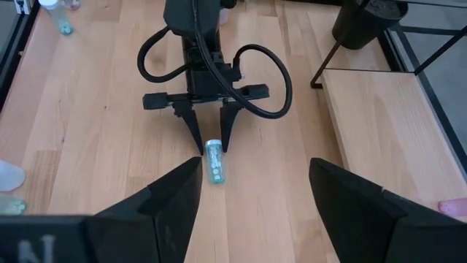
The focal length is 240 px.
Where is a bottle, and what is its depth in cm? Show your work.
Position in the image: (213, 143)
Endpoints: (213, 139), (217, 183)
Size in pixels = sqrt((217 - 213)^2 + (183 - 139)^2) = 44 px
Physical size ≈ 6.5 cm
Depth = focal length * physical size / size in pixels = 240 * 6.5 / 44 = 35.5 cm
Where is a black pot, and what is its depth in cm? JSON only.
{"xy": [372, 24], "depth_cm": 44.9}
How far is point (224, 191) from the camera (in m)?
0.36
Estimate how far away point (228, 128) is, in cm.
35.9
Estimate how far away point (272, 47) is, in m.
0.49
